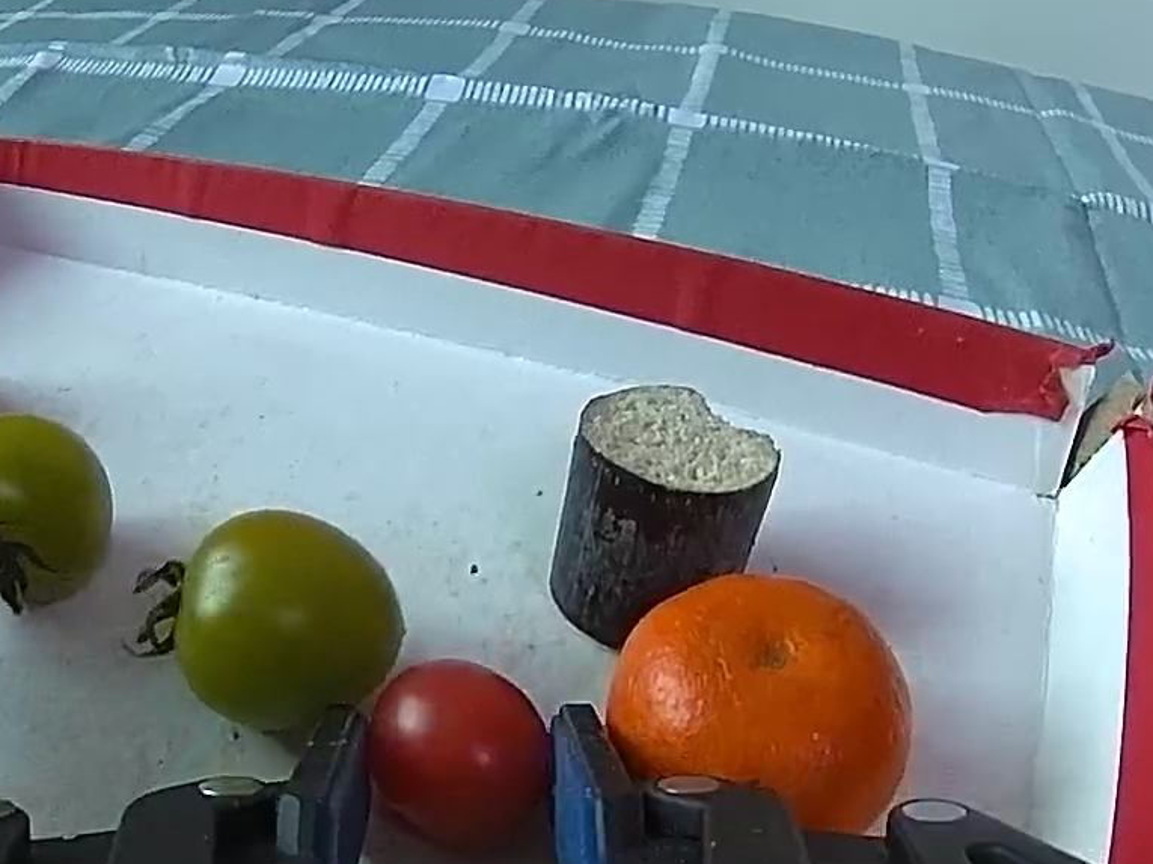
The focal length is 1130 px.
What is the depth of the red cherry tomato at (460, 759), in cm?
16.3
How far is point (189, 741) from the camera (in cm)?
17.8
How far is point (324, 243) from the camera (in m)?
0.273
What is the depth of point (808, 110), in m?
0.407
